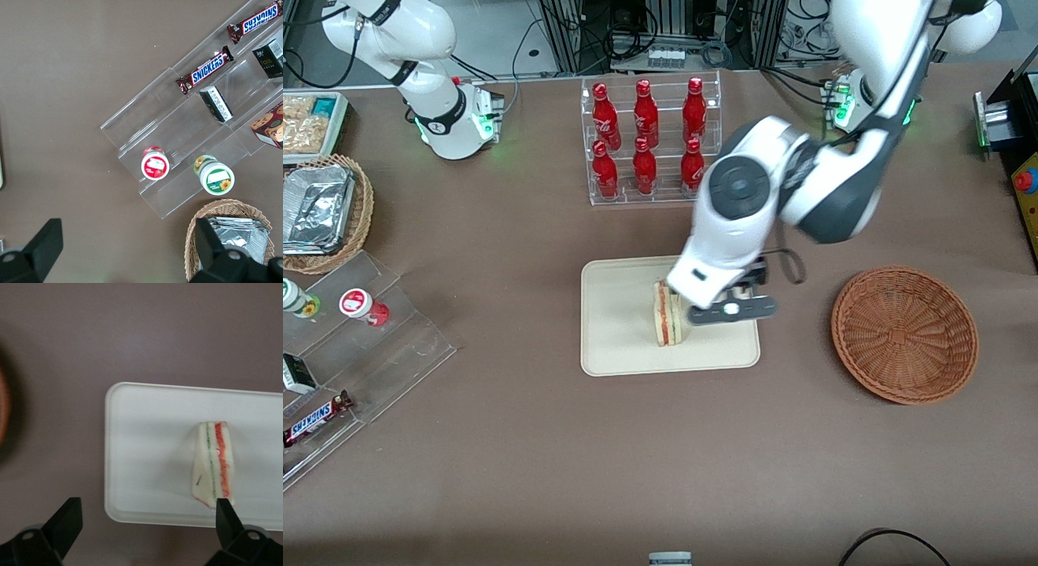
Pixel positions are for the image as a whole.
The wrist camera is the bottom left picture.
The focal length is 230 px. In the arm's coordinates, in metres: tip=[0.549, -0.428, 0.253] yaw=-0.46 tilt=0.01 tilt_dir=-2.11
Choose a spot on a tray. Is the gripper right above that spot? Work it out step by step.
Tray: pixel (142, 443)
Going straight down, the gripper lands at: (160, 432)
Gap right in the picture ≈ -0.032 m
Gap up in the picture ≈ -0.019 m
Picture right, in the arm's axes = (cos(yaw), sin(yaw)) = (cos(-0.46), sin(-0.46)) = (0.896, -0.444)
Picture up, in the arm's axes = (-sin(yaw), cos(yaw)) = (0.444, 0.896)
Move = gap right × picture right + gap up × picture up = -0.032 × (0.896, -0.444) + (-0.019) × (0.444, 0.896) = (-0.037, -0.003) m
New position = tip + move = (0.549, -0.428) + (-0.037, -0.003) = (0.512, -0.431) m
Distance to move = √((-0.037)² + (-0.003)²) = 0.037 m
Lined up (within 0.02 m)? 0.037 ≥ 0.02, so no
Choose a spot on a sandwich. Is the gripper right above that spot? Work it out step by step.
Sandwich: pixel (213, 465)
Going straight down, the gripper lands at: (160, 432)
Gap right in the picture ≈ 0.083 m
Gap up in the picture ≈ -0.041 m
Picture right, in the arm's axes = (cos(yaw), sin(yaw)) = (cos(-0.46), sin(-0.46)) = (0.896, -0.444)
Picture up, in the arm's axes = (-sin(yaw), cos(yaw)) = (0.444, 0.896)
Move = gap right × picture right + gap up × picture up = 0.083 × (0.896, -0.444) + (-0.041) × (0.444, 0.896) = (0.056, -0.074) m
New position = tip + move = (0.549, -0.428) + (0.056, -0.074) = (0.605, -0.502) m
Distance to move = √(0.056² + (-0.074)²) = 0.093 m
Lined up (within 0.02 m)? 0.093 ≥ 0.02, so no
